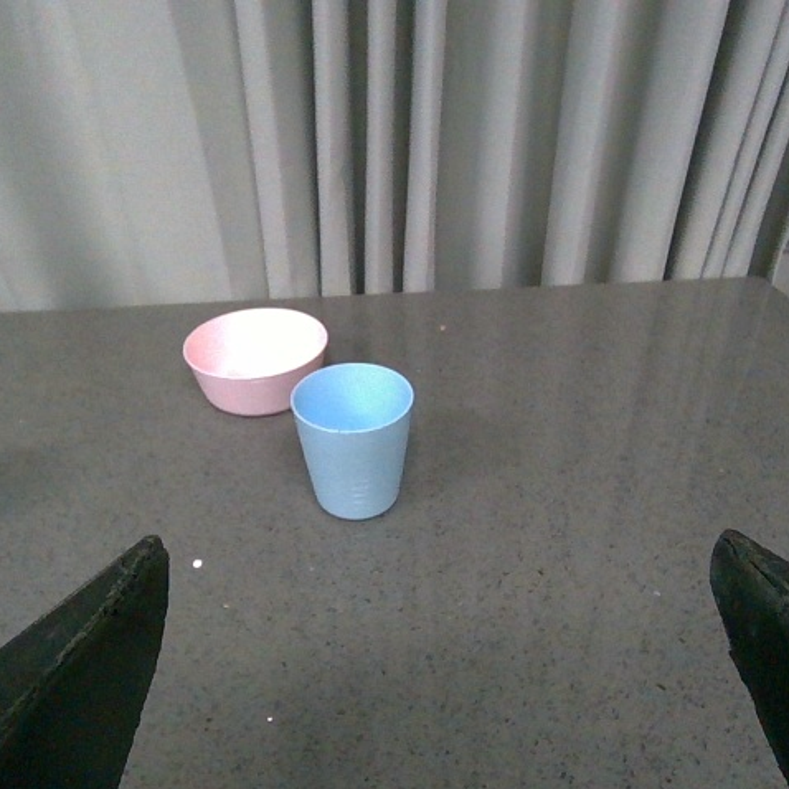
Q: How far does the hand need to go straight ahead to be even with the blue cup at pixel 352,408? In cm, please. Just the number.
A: 31.2
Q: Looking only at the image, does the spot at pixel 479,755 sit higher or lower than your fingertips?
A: lower
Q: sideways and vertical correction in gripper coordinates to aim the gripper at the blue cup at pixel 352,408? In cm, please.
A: left 3.0, down 15.8
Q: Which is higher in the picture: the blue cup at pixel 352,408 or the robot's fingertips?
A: the blue cup at pixel 352,408
